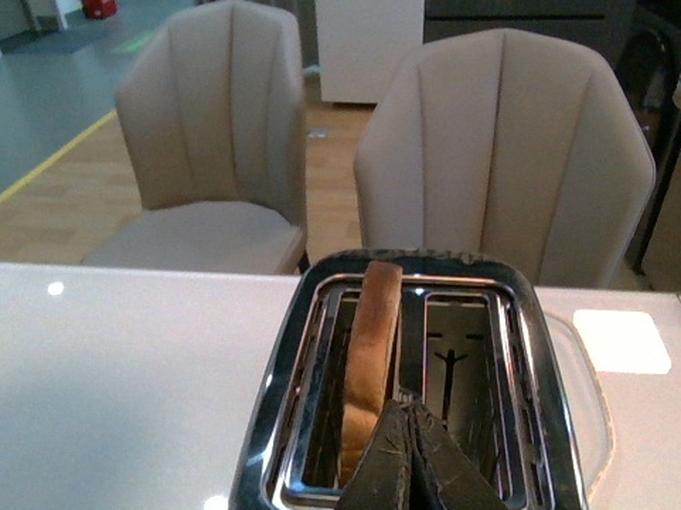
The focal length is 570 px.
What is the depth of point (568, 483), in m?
0.24
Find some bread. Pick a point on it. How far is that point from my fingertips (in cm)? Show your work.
Where the fingertips would meet: at (402, 422), depth ≈ 10.0 cm
Bread: at (368, 356), depth ≈ 26.4 cm
Ahead = object depth − fingertip depth = 26.4 − 10.0 = 16.4 cm
Right of the fingertips ≈ -0.3 cm
Down from the fingertips ≈ 0.6 cm
Distance = √(ahead² + right² + down²) = √(16.4² + (-0.3)² + 0.6²) = 16.4 cm
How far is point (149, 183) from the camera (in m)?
1.41
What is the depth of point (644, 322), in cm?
61.2
